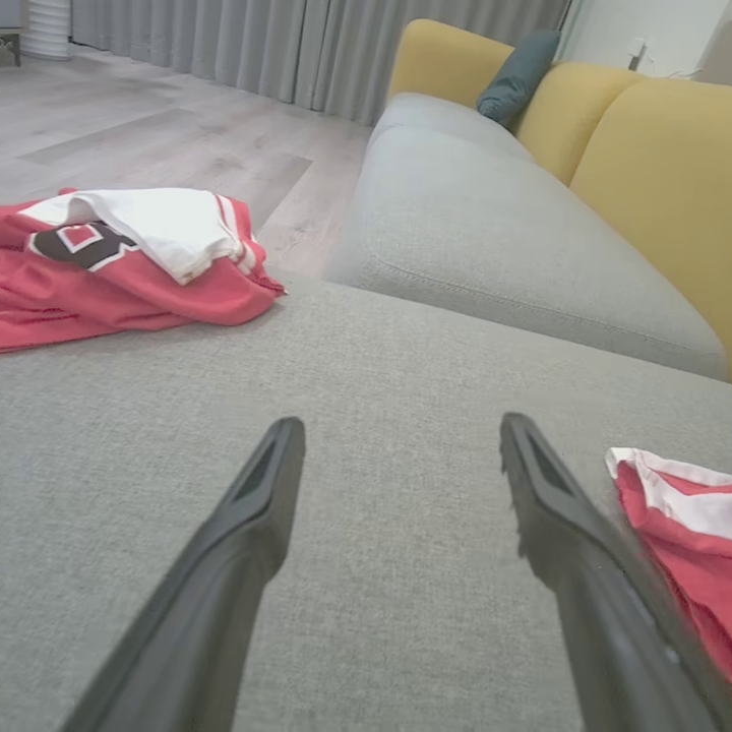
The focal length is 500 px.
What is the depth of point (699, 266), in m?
0.84
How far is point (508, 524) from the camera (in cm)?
23.8
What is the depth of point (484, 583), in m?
0.21
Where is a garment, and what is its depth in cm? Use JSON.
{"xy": [95, 262], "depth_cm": 26.4}
